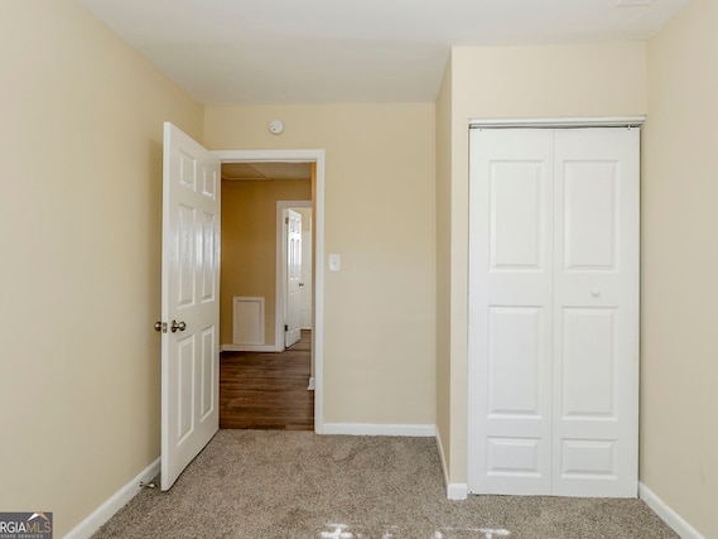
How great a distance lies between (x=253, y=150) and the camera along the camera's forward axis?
9.63 ft

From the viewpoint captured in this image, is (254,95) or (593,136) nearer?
(593,136)

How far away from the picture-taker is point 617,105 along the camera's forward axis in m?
2.02

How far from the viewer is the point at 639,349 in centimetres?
203

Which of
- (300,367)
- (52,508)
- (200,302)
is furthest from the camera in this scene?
(300,367)

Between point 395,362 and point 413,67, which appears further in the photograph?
point 395,362

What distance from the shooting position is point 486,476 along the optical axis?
2.10 metres

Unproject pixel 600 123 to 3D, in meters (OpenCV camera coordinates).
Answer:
(1.28, -0.77, 2.03)

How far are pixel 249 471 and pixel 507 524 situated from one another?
1467mm

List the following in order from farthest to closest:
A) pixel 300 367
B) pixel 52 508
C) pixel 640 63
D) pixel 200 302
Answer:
pixel 300 367 > pixel 200 302 > pixel 640 63 > pixel 52 508

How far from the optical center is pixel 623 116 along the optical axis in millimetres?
2010

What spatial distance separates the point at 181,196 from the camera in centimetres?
233

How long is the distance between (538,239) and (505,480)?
131 centimetres

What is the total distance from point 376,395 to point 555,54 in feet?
7.90

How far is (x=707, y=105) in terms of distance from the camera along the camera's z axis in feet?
5.27

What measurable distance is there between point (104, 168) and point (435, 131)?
80.1 inches

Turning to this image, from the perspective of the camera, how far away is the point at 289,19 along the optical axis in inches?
75.3

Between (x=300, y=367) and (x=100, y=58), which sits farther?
(x=300, y=367)

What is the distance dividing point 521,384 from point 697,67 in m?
1.67

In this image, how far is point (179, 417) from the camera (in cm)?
234

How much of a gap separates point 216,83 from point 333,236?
4.12 feet

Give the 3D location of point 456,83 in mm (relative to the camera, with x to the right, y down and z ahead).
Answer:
(527, -1000, 2104)

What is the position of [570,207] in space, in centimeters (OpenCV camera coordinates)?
(113, -33, 204)
